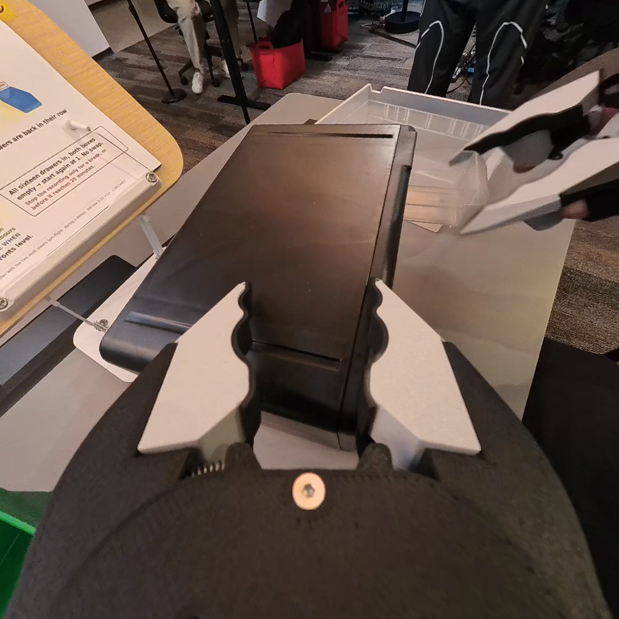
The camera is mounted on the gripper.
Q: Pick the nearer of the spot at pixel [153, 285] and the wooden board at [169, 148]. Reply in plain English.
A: Looks like the spot at pixel [153, 285].
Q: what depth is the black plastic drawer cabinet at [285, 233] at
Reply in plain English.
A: Looks like 0.181 m.
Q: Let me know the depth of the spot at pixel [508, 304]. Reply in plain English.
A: Around 0.367 m.
